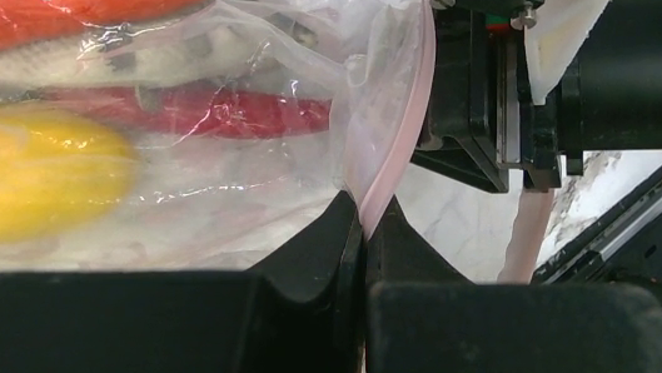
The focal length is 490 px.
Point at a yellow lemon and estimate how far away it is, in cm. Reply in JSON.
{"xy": [58, 169], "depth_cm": 22.8}
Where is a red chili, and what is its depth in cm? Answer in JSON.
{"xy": [225, 113], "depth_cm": 26.4}
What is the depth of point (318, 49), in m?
0.288
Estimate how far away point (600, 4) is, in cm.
11.5
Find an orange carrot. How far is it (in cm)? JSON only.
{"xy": [36, 1], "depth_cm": 21.5}
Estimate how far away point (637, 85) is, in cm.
14.7
